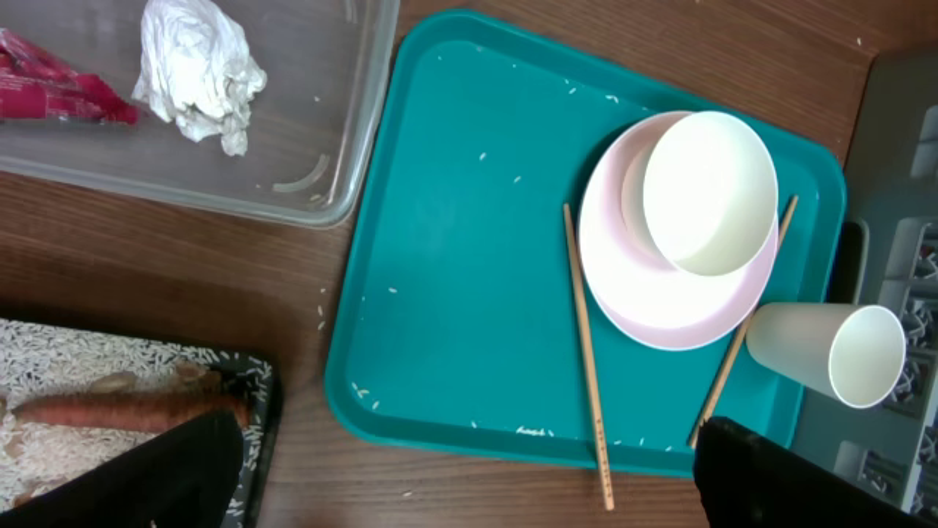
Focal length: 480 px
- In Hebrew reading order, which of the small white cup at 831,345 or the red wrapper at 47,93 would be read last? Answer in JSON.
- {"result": "the red wrapper"}
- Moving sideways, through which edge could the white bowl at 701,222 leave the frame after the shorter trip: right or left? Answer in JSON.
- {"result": "right"}
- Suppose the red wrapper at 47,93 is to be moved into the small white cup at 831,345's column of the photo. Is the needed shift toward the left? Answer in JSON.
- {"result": "no"}
